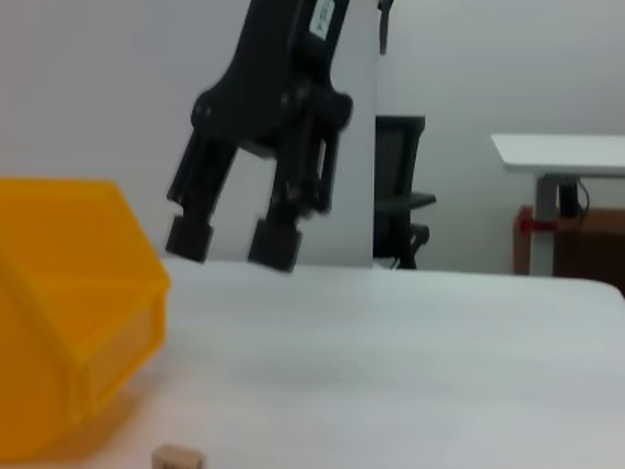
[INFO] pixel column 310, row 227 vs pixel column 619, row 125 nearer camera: pixel column 310, row 227
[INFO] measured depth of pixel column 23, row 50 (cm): 84
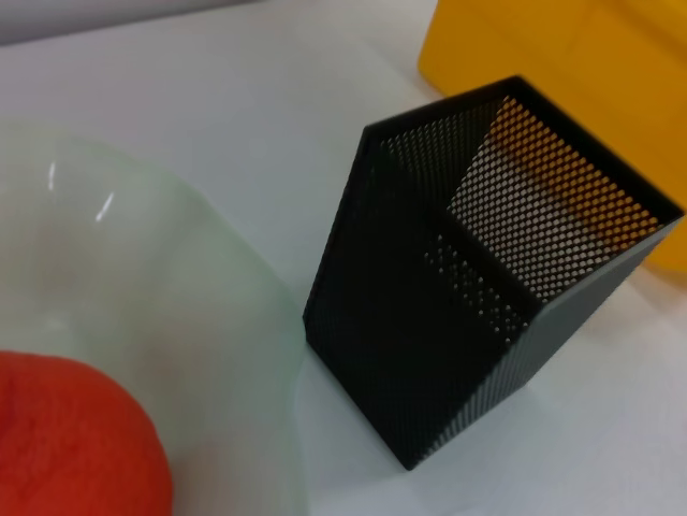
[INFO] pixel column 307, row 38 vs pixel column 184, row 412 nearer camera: pixel column 184, row 412
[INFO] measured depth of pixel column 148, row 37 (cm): 37
